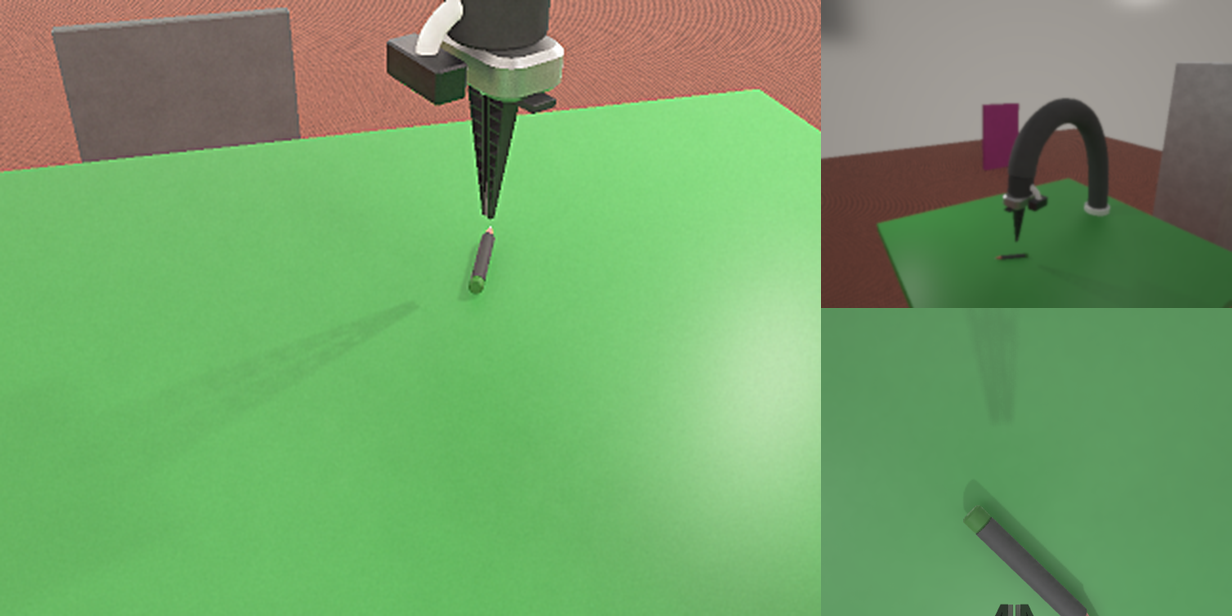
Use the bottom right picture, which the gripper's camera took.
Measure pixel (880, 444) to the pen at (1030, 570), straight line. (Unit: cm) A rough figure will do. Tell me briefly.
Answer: Roughly 9 centimeters in a straight line.
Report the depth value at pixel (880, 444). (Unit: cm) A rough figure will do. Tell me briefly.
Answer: Estimated at 15 centimeters.
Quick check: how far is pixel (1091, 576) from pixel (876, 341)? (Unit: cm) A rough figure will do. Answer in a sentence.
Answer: That's roughly 16 centimeters.
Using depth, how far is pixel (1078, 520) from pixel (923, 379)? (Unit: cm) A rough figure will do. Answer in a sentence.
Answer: I get 10 centimeters.
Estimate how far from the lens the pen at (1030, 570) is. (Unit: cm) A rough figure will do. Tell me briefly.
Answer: 15 centimeters or so.
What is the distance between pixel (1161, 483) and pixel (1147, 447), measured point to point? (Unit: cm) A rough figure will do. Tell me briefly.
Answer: About 2 centimeters apart.
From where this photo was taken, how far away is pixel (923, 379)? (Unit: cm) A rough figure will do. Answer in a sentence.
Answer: I'd say 15 centimeters.
